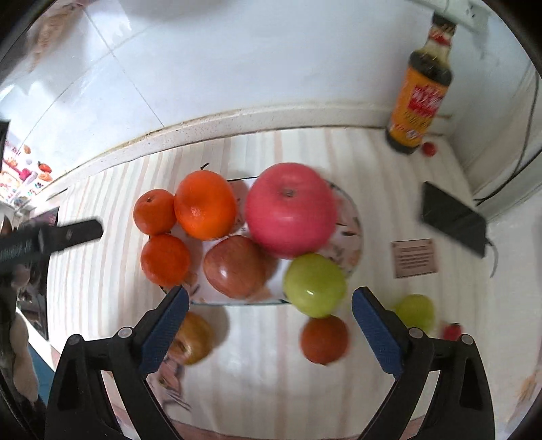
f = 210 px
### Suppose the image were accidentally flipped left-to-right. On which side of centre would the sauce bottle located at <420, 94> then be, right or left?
left

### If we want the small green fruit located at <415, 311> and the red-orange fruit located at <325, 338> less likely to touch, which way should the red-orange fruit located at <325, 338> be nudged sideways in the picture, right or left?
left

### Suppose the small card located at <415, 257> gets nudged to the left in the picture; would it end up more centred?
yes

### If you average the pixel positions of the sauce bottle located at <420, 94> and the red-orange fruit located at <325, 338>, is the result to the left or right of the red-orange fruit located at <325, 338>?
right

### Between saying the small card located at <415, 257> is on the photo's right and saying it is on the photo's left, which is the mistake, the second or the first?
the second

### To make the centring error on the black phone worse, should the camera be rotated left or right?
left

